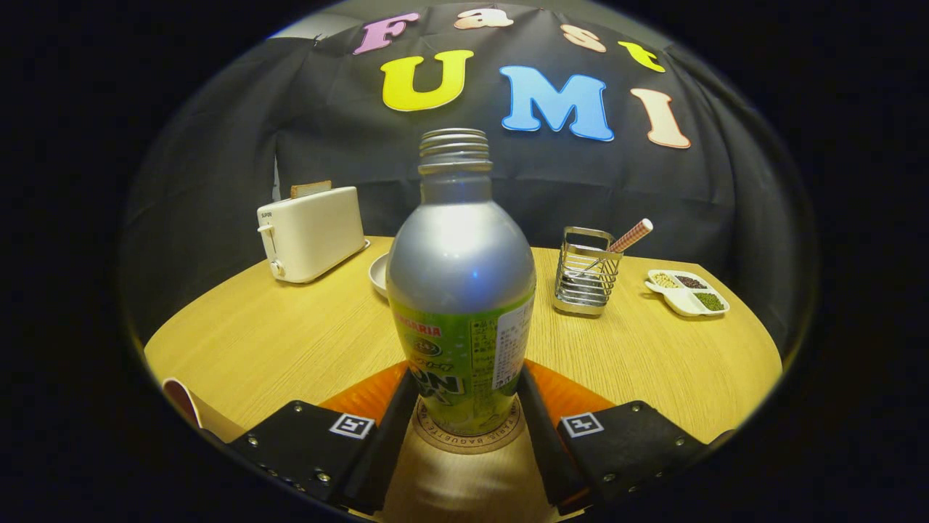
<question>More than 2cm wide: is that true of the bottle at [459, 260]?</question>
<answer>Yes.</answer>
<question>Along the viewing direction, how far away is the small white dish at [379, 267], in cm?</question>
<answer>That's 33.3cm.</answer>
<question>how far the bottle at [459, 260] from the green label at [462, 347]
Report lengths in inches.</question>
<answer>~1.4in</answer>
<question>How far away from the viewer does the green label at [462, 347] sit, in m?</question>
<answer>The camera is 0.082m from the green label at [462, 347].</answer>
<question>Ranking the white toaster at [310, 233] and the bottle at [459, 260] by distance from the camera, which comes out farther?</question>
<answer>My answer is the white toaster.</answer>
